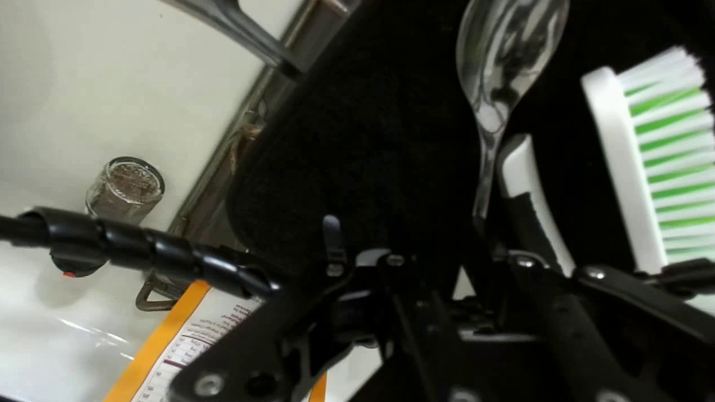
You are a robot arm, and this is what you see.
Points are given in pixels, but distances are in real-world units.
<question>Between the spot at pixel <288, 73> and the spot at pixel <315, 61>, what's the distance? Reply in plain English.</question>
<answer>Straight-line distance, the spot at pixel <288, 73> to the spot at pixel <315, 61>: 1.4cm.</answer>
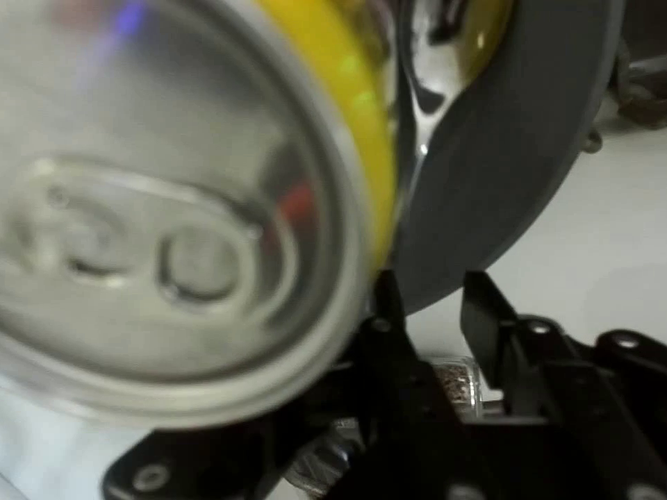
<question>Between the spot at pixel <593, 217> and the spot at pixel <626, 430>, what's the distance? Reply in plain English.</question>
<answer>Straight-line distance, the spot at pixel <593, 217> to the spot at pixel <626, 430>: 18.5cm.</answer>
